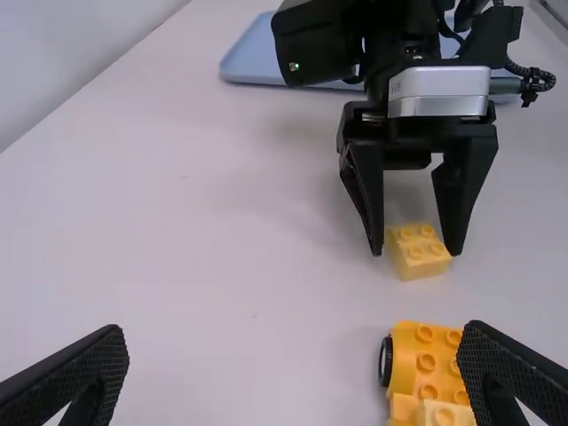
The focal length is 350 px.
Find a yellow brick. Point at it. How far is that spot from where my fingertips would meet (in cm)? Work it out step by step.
Where the fingertips would meet: pixel (293, 342), depth: about 9.5 cm
Yellow brick: pixel (419, 253), depth: about 23.7 cm
Ahead = object depth - fingertip depth = 23.7 - 9.5 = 14.2 cm
Right of the fingertips: about 8.7 cm
Down from the fingertips: about -0.9 cm
Distance = sqrt(ahead^2 + right^2 + down^2) = sqrt(14.2^2 + 8.7^2 + (-0.9)^2) = 16.7 cm
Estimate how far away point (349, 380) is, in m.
0.201
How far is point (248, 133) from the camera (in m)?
0.375
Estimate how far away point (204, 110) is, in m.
0.410
